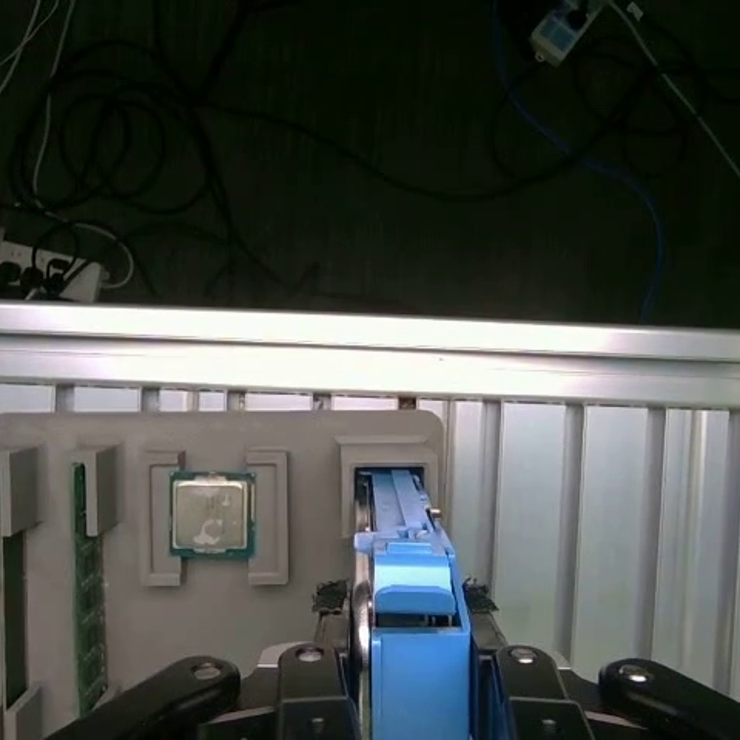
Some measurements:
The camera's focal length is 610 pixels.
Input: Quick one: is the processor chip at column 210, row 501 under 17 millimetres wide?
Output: no
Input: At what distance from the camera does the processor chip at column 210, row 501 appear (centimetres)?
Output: 26.1 centimetres
